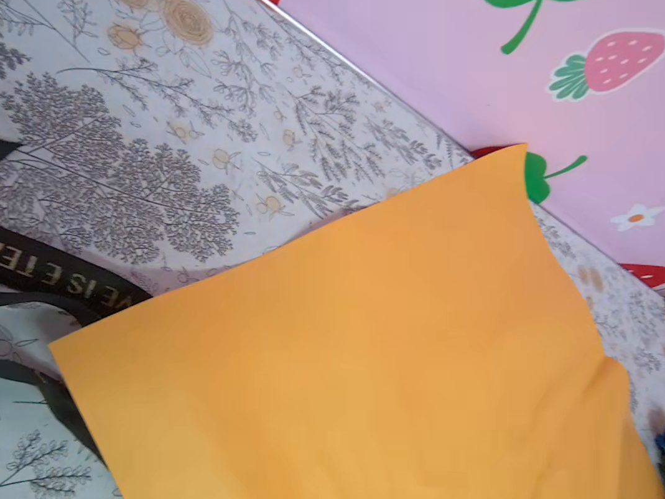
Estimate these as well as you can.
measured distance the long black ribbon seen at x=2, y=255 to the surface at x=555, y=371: 51.2 cm.
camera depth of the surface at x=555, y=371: 47.2 cm.
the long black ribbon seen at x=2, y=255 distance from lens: 19.7 cm.
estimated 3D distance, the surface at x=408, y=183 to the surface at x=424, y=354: 16.0 cm.
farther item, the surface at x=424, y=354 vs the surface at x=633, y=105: The surface at x=633, y=105.
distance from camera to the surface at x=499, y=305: 44.6 cm.
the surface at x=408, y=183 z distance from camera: 42.6 cm.
